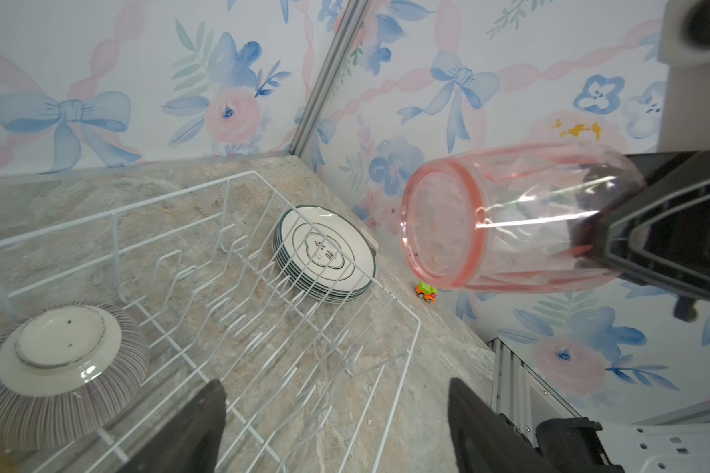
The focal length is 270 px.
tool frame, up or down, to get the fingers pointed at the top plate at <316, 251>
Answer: In the end effector's frame, pointing straight at the top plate at <316, 251> requires the gripper to move down.
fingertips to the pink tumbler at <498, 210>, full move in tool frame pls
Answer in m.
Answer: It's 0.070 metres right, 0.047 metres up and 0.045 metres forward in the gripper's frame.
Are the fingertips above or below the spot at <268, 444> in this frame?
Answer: The fingertips appear above the spot at <268, 444> in the frame.
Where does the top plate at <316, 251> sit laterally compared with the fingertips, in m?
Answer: It's 0.028 metres left.
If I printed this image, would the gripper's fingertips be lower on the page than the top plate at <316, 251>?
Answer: Yes.
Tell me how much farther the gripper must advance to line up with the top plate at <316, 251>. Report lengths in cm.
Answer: About 34.4 centimetres along the axis.
